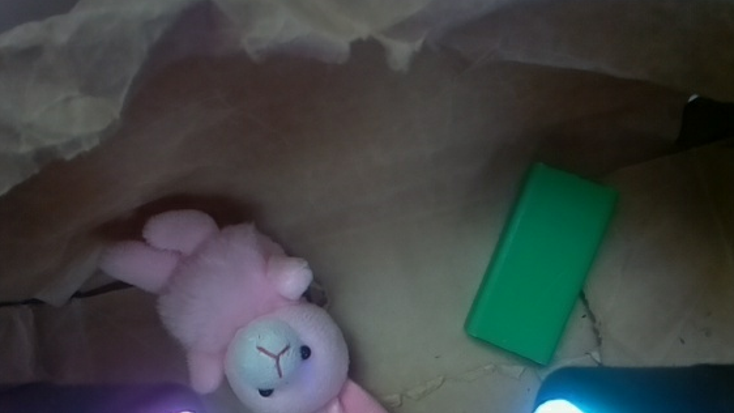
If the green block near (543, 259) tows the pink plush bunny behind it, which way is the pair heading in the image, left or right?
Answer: right
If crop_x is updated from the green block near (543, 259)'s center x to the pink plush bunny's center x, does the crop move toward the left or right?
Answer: left
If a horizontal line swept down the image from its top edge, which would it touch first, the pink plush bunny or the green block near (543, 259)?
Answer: the green block
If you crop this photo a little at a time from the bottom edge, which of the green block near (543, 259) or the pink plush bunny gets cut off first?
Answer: the pink plush bunny
